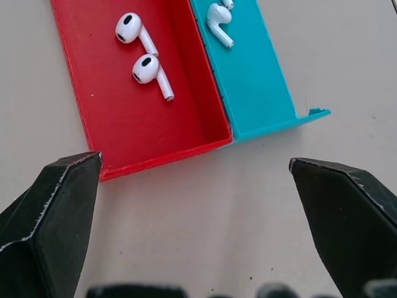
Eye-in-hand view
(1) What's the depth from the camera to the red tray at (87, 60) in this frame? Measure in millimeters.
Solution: 179
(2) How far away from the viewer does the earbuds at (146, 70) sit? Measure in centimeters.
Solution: 18.2
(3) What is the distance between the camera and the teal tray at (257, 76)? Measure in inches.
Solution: 8.8
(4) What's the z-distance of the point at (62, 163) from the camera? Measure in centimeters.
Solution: 7.8
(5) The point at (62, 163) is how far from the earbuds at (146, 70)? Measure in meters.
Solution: 0.116
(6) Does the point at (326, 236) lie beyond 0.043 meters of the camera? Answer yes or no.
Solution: Yes
